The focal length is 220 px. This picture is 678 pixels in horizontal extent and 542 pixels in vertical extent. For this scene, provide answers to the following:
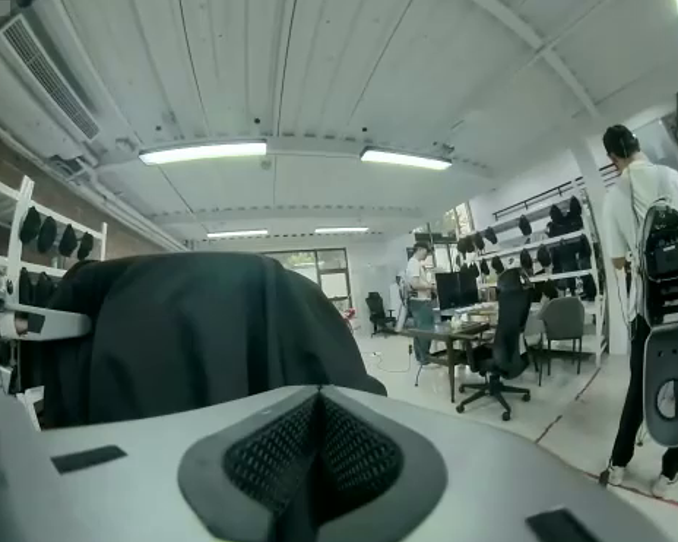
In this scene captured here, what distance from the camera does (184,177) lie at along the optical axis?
2.541 metres

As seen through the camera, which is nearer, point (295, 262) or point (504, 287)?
point (504, 287)

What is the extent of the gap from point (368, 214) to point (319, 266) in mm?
1641

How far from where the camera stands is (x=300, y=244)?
5100mm

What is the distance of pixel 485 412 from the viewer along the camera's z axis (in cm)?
148.9

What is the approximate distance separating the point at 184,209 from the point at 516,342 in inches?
193.30

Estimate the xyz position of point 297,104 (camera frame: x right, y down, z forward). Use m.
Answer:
(-0.378, -1.603, 1.816)

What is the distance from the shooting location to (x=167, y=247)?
3912mm

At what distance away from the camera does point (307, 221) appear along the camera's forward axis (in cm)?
448.0

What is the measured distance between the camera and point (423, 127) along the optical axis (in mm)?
2306

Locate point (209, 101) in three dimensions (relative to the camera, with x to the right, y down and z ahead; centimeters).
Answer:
(-113.8, -154.3, 152.2)

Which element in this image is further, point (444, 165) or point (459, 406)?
point (444, 165)

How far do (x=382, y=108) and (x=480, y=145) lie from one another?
167.4 centimetres

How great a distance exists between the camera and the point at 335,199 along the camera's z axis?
4065mm

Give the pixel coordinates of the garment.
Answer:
(180, 332)

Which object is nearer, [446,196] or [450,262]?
[446,196]

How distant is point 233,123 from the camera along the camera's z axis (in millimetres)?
1871

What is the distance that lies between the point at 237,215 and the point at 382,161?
2.852 meters
